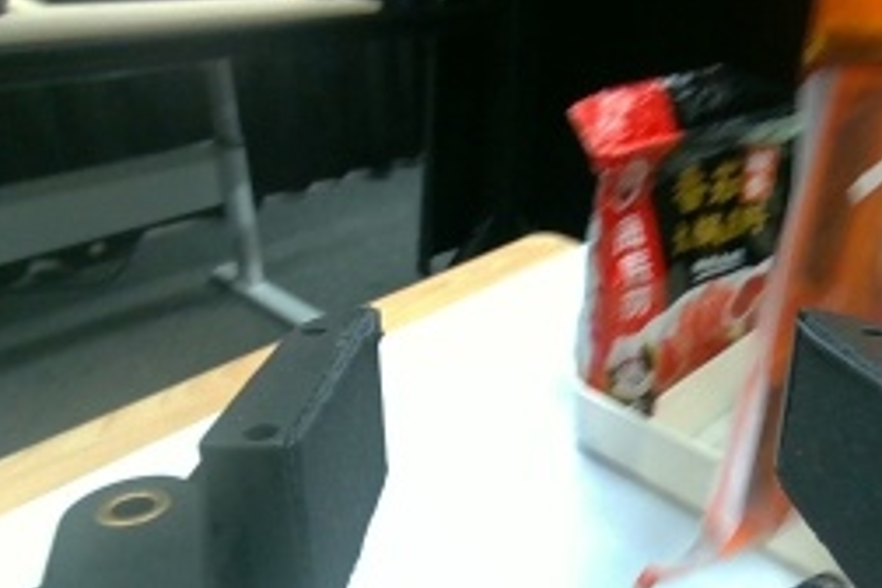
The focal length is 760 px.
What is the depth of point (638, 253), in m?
0.41
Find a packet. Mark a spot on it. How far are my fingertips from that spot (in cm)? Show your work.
Where the fingertips would meet: pixel (568, 367), depth ≈ 10.8 cm
Packet: pixel (680, 134), depth ≈ 38.3 cm
Forward = object depth - fingertip depth = 38.3 - 10.8 = 27.5 cm
Right of the fingertips ≈ 6.9 cm
Down from the fingertips ≈ -12.9 cm
Straight-line distance = sqrt(forward^2 + right^2 + down^2) = sqrt(27.5^2 + 6.9^2 + (-12.9)^2) = 31.1 cm
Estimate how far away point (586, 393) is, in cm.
44.1
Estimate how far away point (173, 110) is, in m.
2.05
